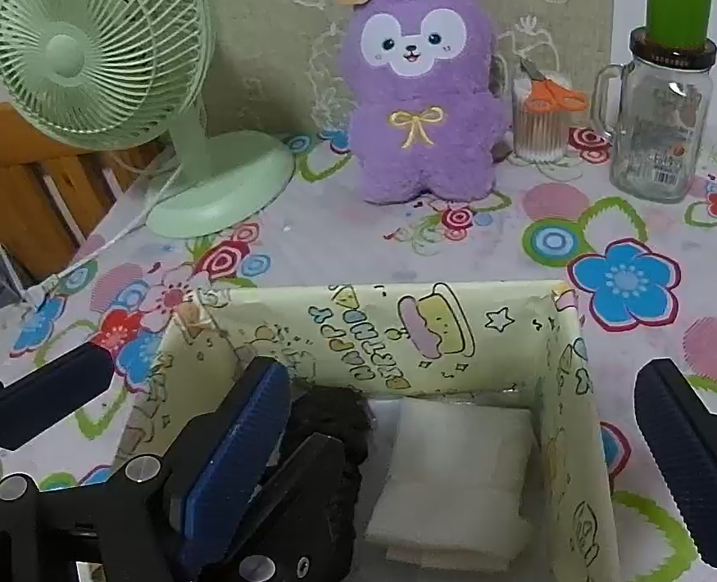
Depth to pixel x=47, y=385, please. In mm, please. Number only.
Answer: 145
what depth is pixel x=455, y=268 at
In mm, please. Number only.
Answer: 373
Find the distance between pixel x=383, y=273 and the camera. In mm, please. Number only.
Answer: 386
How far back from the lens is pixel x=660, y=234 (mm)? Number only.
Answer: 348
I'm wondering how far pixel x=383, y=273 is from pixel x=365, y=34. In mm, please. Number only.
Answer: 207
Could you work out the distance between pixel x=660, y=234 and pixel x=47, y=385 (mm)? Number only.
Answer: 406
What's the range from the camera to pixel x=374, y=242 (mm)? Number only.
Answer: 412
